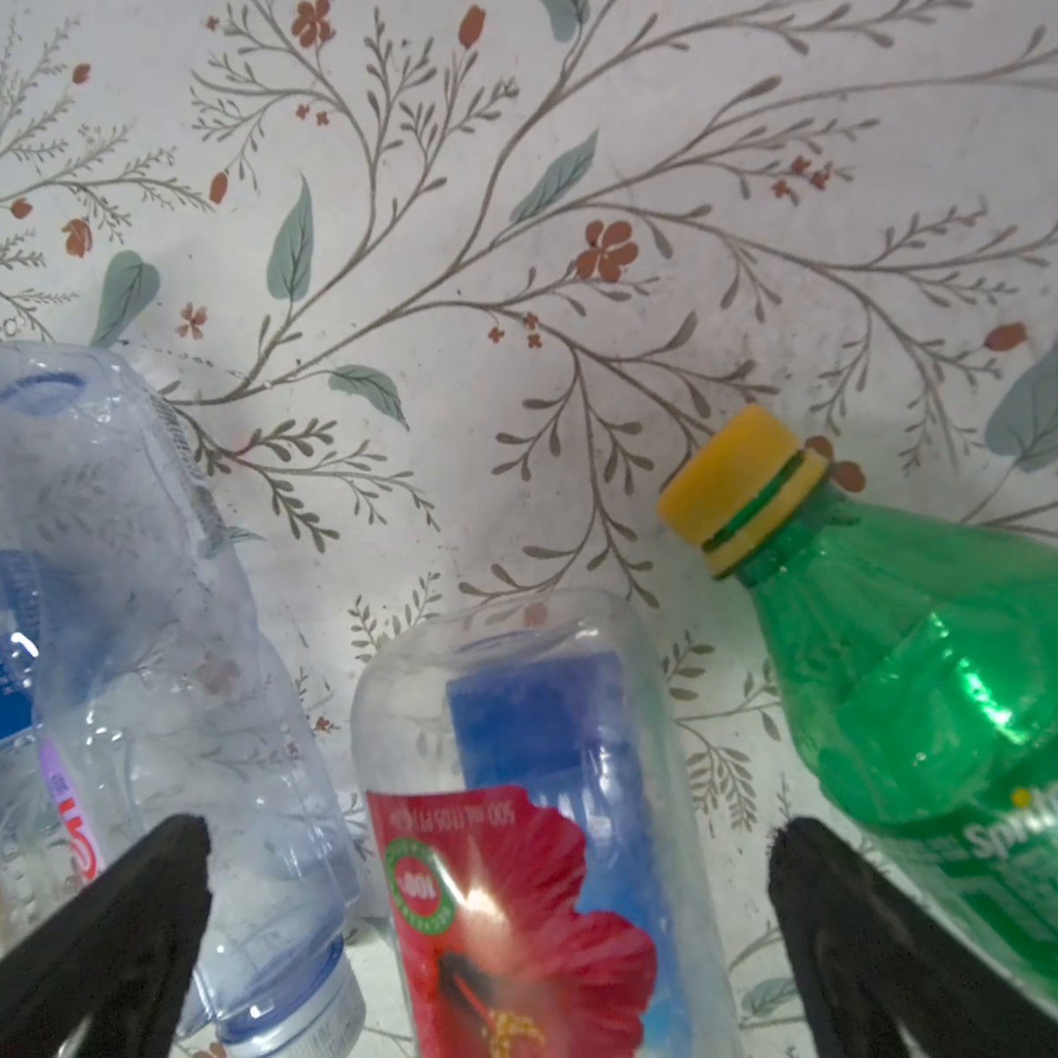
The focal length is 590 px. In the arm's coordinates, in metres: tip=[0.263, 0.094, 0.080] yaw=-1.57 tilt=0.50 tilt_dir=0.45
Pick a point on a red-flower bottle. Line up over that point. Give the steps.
Red-flower bottle: at (516, 871)
Where the gripper would land: (507, 831)
Error right in the picture ≈ 0.001 m
Error up in the picture ≈ -0.007 m
Picture right, in the arm's axes = (cos(yaw), sin(yaw)) = (cos(-1.57), sin(-1.57)) = (0.001, -1.000)
Picture up, in the arm's axes = (-sin(yaw), cos(yaw)) = (1.000, 0.001)
Move = error right * picture right + error up * picture up = 0.001 * (0.001, -1.000) + (-0.007) * (1.000, 0.001) = (-0.007, -0.001) m
Target = tip + move = (0.263, 0.094) + (-0.007, -0.001) = (0.256, 0.093) m
Length of the move = sqrt((-0.007)^2 + (-0.001)^2) = 0.007 m
Lined up already (within 0.02 m)? 0.007 < 0.02, so yes
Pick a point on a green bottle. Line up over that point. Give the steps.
Green bottle: at (1009, 733)
Where the gripper would land: (507, 831)
Error right in the picture ≈ 0.079 m
Error up in the picture ≈ 0.019 m
Picture right, in the arm's axes = (cos(yaw), sin(yaw)) = (cos(-1.57), sin(-1.57)) = (0.001, -1.000)
Picture up, in the arm's axes = (-sin(yaw), cos(yaw)) = (1.000, 0.001)
Move = error right * picture right + error up * picture up = 0.079 * (0.001, -1.000) + 0.019 * (1.000, 0.001) = (0.019, -0.079) m
Target = tip + move = (0.263, 0.094) + (0.019, -0.079) = (0.282, 0.015) m
Length of the move = sqrt(0.019^2 + (-0.079)^2) = 0.081 m
Lined up already (within 0.02 m)? 0.081 >= 0.02, so no
